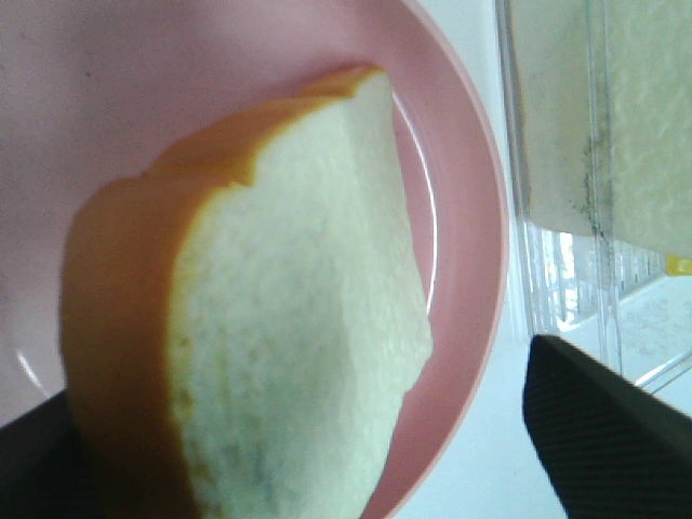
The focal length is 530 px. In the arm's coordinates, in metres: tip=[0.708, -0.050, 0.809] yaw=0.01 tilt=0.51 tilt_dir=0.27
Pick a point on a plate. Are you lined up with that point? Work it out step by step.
Plate: at (106, 81)
Spot straight below the gripper: (242, 285)
Error right in the picture ≈ -0.036 m
Error up in the picture ≈ 0.064 m
Picture right, in the arm's axes = (cos(yaw), sin(yaw)) = (cos(0.01), sin(0.01)) = (1.000, 0.010)
Picture up, in the arm's axes = (-sin(yaw), cos(yaw)) = (-0.010, 1.000)
Move = error right × picture right + error up × picture up = -0.036 × (1.000, 0.010) + 0.064 × (-0.010, 1.000) = (-0.037, 0.064) m
New position = tip + move = (0.708, -0.050) + (-0.037, 0.064) = (0.671, 0.014) m
Distance to move = √((-0.037)² + 0.064²) = 0.074 m
Lined up (within 0.02 m)? 0.074 ≥ 0.02, so no
